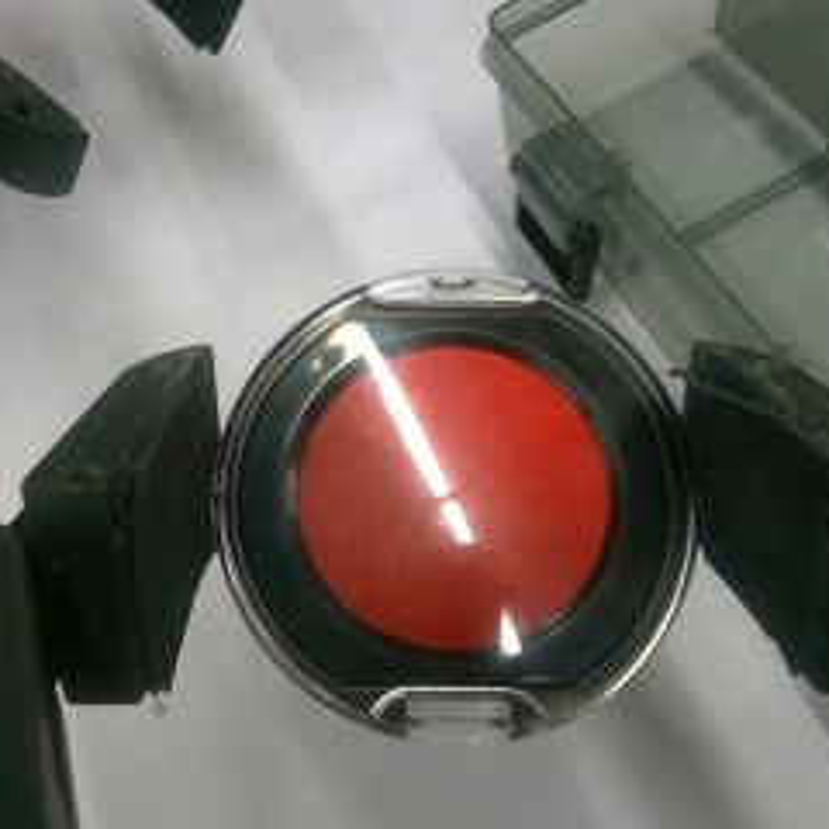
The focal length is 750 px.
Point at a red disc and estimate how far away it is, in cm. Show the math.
Position in the image: (454, 492)
Opposite edges: (297, 490), (608, 504)
Apparent size = sqrt((608 - 297)**2 + (504 - 490)**2) = 311 px
Physical size ~ 3.7 cm
Depth = focal length * physical size / apparent size = 750 * 3.7 / 311 = 8.9 cm
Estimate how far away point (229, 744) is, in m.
0.152
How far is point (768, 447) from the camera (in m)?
0.077
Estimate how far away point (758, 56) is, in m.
0.182
